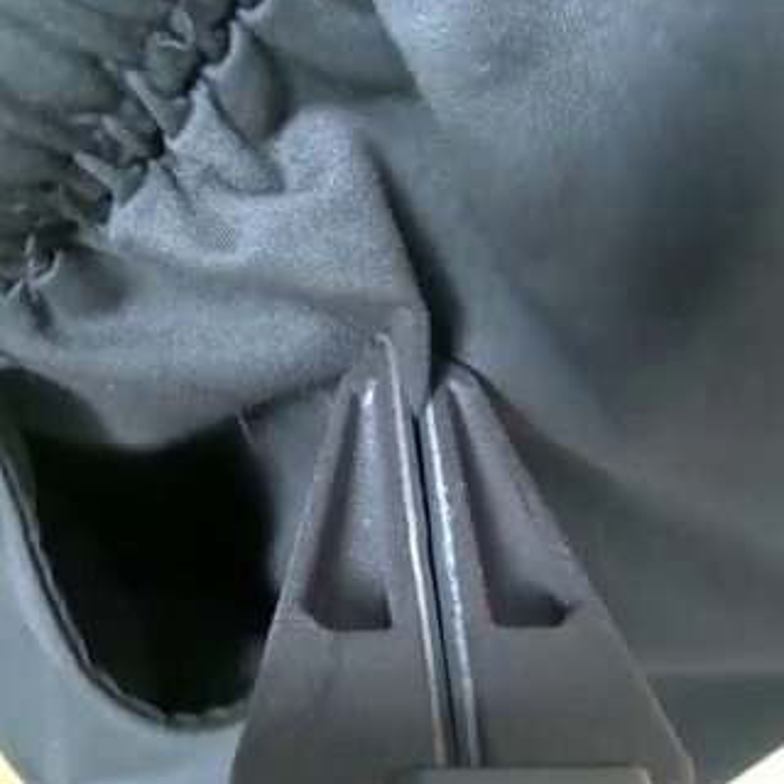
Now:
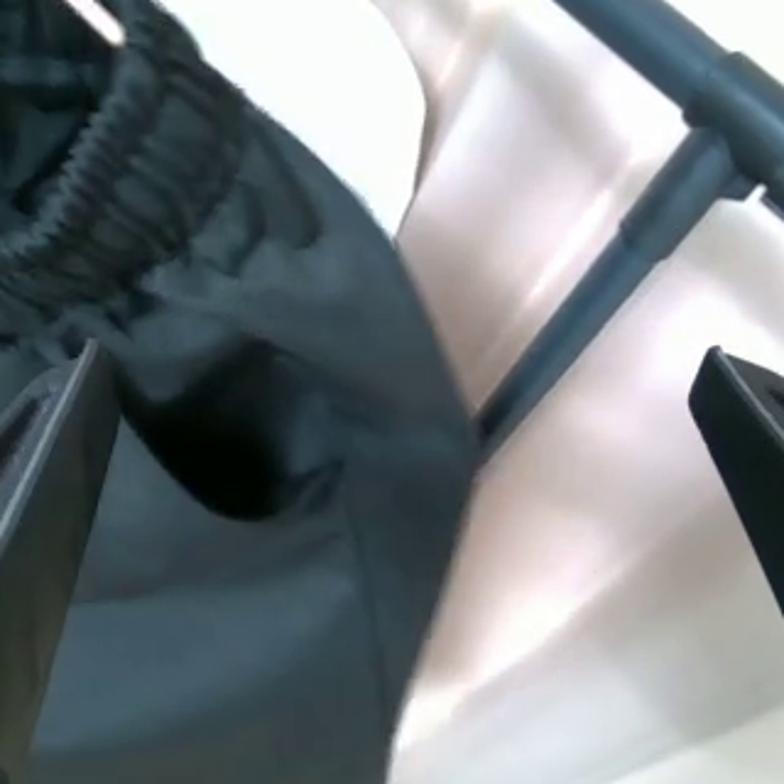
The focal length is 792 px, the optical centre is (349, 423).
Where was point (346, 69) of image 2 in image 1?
out of view
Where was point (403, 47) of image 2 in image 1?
out of view
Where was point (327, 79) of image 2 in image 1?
out of view
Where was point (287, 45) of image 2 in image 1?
out of view
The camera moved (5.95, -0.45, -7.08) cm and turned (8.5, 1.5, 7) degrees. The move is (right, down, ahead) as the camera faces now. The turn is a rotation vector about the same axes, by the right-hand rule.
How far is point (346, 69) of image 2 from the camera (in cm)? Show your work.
Same point in image 1: out of view, so can't triangulate
Depth by eye ~ 56.9 cm
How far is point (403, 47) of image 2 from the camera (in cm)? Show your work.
Same point in image 1: out of view, so can't triangulate
Depth by eye ~ 54.2 cm
